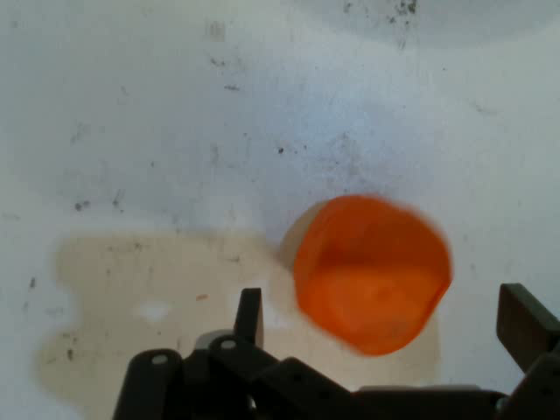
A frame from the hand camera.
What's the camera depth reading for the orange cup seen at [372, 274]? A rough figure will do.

Approx. 8 in.

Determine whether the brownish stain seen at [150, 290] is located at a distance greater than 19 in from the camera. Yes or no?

No.

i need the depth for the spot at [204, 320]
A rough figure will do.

Approx. 10 in.

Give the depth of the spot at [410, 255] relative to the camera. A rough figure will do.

Approx. 9 in.

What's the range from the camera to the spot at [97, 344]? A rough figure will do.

Approx. 10 in.

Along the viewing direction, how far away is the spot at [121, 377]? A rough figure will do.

Approx. 10 in.

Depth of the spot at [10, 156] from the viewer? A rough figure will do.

Approx. 9 in.

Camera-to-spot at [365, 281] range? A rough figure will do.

Approx. 8 in.

